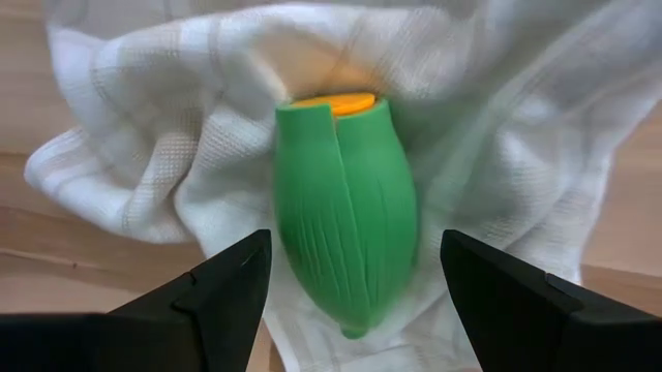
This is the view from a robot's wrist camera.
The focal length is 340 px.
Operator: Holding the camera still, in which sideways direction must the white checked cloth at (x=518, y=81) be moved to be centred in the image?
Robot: left
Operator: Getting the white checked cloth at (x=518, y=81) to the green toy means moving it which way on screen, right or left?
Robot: left
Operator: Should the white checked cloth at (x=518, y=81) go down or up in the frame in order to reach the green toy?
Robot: down
